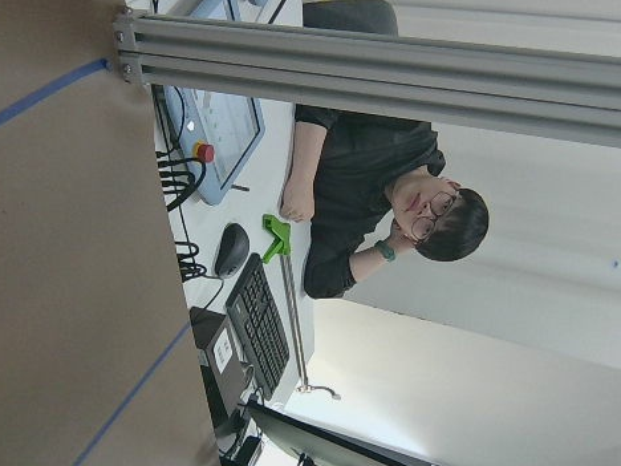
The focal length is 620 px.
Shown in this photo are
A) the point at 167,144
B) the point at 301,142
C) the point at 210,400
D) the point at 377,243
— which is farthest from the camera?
the point at 377,243

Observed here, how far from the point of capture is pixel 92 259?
63.2 centimetres

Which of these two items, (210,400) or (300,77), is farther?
(210,400)

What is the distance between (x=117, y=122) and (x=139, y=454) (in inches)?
17.54

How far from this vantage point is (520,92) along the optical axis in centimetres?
48.9

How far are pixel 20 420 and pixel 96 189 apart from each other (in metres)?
0.238

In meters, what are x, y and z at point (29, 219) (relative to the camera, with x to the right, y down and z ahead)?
(-0.251, -0.012, 0.541)

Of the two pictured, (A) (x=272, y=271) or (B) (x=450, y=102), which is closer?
(B) (x=450, y=102)

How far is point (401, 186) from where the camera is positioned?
1.550m

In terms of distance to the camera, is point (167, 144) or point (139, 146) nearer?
point (139, 146)

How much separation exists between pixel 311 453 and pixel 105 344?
0.602m

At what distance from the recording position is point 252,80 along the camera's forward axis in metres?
0.569

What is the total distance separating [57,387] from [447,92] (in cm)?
47.5

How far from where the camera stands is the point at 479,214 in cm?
149.6

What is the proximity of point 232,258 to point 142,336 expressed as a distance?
16.04 inches

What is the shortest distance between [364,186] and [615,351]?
1.320 metres

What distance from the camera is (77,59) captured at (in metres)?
0.560

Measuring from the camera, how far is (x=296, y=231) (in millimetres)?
1514

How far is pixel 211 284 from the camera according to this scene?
43.99 inches

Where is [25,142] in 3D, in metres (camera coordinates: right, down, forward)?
(-0.244, -0.077, 0.521)

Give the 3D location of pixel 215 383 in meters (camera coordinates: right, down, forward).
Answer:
(-0.170, 0.268, 1.086)

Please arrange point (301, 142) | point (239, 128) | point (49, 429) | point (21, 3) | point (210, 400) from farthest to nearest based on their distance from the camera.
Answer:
1. point (301, 142)
2. point (210, 400)
3. point (239, 128)
4. point (49, 429)
5. point (21, 3)

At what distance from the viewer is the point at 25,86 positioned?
1.672ft
